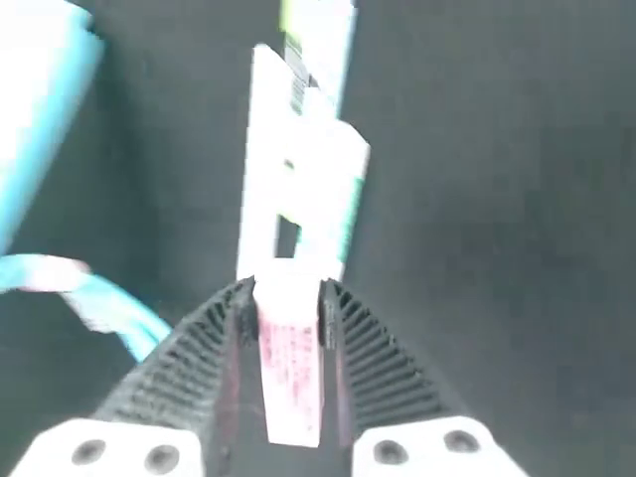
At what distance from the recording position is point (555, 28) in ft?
0.898

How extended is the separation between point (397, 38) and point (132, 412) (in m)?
0.258

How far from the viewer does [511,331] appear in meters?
0.260

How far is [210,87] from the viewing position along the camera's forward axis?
10.69 inches

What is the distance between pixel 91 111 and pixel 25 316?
0.414 feet

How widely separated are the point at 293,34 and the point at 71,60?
0.410 ft

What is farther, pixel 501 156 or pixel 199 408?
pixel 501 156

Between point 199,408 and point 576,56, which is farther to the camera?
point 576,56

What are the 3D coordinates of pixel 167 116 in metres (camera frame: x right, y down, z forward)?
(-0.087, -0.070, 0.270)

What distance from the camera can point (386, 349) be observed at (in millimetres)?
102

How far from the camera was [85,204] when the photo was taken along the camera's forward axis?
0.872 feet

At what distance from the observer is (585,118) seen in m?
0.270

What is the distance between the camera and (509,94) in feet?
0.891

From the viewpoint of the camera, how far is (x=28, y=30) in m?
0.234

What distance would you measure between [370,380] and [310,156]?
188 millimetres

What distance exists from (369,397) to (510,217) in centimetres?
21.0

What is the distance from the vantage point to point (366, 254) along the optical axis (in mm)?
264

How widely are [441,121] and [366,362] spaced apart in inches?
8.17

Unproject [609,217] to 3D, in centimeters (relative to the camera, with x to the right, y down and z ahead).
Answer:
(17.4, -1.0, 26.5)

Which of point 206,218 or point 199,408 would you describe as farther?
point 206,218

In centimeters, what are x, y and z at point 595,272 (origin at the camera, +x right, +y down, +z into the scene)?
(16.4, 2.2, 26.3)
